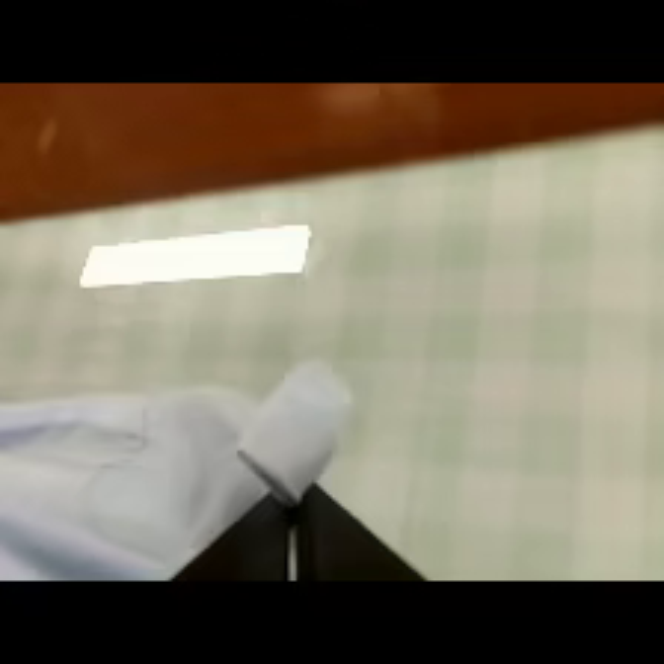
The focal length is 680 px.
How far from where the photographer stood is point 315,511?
0.560ft

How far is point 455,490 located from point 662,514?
125 mm

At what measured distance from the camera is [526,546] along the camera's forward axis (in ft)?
1.439

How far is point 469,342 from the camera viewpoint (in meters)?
0.509

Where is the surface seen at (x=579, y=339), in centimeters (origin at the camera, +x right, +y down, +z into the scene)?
(20.3, -2.1, 47.5)

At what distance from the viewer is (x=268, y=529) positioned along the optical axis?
6.22 inches

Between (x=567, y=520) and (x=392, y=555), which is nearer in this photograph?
(x=392, y=555)

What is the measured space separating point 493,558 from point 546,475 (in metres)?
0.065

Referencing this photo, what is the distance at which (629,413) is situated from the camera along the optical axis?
17.53 inches

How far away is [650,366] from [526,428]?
89mm

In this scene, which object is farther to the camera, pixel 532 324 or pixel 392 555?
pixel 532 324

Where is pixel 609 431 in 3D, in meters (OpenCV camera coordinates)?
(0.210, 0.041, 0.446)

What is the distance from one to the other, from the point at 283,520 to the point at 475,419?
34.6 centimetres

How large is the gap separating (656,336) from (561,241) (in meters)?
0.098

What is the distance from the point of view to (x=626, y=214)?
1.603 feet

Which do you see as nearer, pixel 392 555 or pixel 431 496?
pixel 392 555

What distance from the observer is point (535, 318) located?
493mm

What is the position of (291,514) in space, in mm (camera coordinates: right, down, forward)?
(1, 38, 176)

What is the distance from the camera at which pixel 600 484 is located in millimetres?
435

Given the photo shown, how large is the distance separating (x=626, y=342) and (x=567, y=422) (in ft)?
0.222

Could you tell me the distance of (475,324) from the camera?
0.512m
